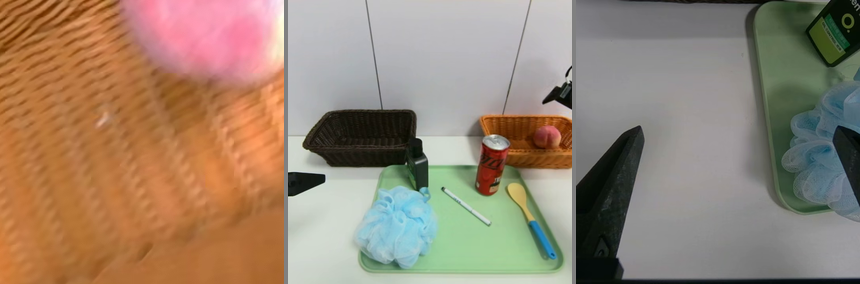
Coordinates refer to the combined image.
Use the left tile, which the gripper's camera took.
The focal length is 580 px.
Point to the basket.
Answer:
[27, 12]

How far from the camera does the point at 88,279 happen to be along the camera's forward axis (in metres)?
0.287

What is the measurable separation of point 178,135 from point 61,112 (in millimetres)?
62

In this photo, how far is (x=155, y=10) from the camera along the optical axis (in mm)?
219

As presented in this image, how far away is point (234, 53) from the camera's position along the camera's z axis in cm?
22.1

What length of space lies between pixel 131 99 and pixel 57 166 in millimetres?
51

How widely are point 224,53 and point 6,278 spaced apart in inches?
6.53

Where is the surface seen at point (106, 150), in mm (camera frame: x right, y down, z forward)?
(-18, 4, 292)

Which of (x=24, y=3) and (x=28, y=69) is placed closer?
(x=24, y=3)

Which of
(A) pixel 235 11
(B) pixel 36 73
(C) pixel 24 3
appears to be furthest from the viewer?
(B) pixel 36 73

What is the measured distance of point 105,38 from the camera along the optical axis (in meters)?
0.292

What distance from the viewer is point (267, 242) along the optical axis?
0.239m

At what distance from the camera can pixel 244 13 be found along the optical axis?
214 mm

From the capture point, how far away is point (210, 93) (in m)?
0.279

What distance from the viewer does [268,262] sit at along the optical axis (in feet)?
0.733

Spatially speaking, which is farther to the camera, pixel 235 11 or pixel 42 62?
pixel 42 62

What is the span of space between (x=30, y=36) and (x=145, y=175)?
0.093 m

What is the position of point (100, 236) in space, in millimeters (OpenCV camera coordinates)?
(-21, 47, 291)
